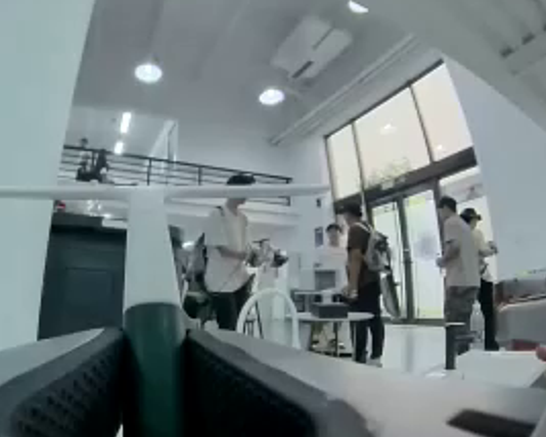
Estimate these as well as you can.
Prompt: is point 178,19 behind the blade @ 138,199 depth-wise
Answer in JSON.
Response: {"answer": true}

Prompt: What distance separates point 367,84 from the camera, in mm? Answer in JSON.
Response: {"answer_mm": 5901}

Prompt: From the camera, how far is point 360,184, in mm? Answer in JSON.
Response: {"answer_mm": 6851}

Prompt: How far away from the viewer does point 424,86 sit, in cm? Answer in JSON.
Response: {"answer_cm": 561.5}

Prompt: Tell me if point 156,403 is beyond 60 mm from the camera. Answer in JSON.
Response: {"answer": true}

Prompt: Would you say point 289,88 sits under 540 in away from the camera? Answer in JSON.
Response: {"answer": true}

